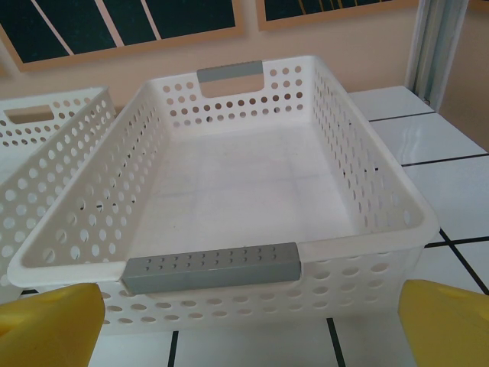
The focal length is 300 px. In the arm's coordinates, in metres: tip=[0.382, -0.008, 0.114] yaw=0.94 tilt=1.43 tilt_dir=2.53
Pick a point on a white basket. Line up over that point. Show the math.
White basket: at (279, 164)
Where the gripper would land: below the picture
Gap right in the picture: about 0.023 m
Gap up in the picture: about 0.225 m
Picture right, in the arm's axes = (cos(yaw), sin(yaw)) = (cos(0.94), sin(0.94)) = (0.590, 0.808)
Picture up, in the arm's axes = (-sin(yaw), cos(yaw)) = (-0.808, 0.590)
Move = gap right * picture right + gap up * picture up = 0.023 * (0.590, 0.808) + 0.225 * (-0.808, 0.590) = (-0.168, 0.151) m
Goal = tip + move = (0.382, -0.008) + (-0.168, 0.151) = (0.214, 0.143) m
Length of the move = sqrt((-0.168)^2 + 0.151^2) = 0.226 m
Already lined up (within 0.02 m)? 0.226 >= 0.02, so no
